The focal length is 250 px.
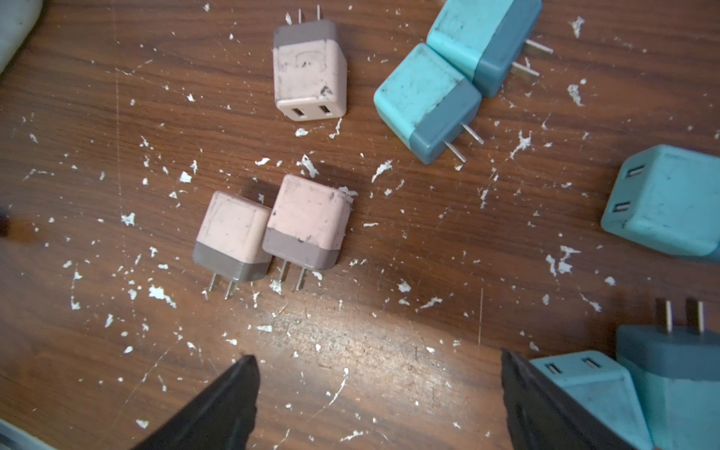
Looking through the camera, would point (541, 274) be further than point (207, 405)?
Yes

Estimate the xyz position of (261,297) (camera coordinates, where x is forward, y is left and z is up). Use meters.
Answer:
(0.179, 0.076, -0.047)

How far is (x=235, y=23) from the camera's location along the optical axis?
19.1cm

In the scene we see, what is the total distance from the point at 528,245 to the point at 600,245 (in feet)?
0.122

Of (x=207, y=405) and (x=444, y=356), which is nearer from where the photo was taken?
(x=207, y=405)

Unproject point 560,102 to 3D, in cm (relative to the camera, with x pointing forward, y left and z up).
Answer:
(14.8, -11.2, 6.8)

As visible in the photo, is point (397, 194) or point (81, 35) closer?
point (397, 194)

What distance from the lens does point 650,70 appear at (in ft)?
0.461

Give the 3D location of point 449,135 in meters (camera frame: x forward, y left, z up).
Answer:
(0.138, -0.044, 0.046)

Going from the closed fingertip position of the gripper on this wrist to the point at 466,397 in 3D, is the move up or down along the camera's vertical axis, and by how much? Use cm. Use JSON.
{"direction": "down", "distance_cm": 4.5}

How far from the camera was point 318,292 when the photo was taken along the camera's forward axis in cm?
17.1

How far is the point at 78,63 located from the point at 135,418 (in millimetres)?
280

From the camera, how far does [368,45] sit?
171 mm

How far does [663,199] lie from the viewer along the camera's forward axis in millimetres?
115

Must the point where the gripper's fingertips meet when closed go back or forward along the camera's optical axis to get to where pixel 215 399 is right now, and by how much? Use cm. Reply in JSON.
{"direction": "back", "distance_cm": 1.9}

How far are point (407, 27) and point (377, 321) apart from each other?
0.595 ft

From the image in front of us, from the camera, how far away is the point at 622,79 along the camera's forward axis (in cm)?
14.3

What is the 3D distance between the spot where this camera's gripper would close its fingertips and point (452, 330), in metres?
0.079

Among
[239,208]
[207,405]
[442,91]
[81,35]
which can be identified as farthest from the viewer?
[81,35]

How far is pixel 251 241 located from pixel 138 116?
0.518ft

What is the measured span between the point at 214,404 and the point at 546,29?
0.234 m

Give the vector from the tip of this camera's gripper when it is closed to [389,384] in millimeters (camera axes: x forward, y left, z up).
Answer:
(66, -12, -43)

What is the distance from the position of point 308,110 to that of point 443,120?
0.275 feet

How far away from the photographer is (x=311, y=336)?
0.561 ft

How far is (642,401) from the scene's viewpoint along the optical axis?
0.118 m

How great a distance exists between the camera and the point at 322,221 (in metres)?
0.144

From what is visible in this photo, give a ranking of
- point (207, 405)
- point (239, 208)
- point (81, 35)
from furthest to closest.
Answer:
point (81, 35) → point (239, 208) → point (207, 405)
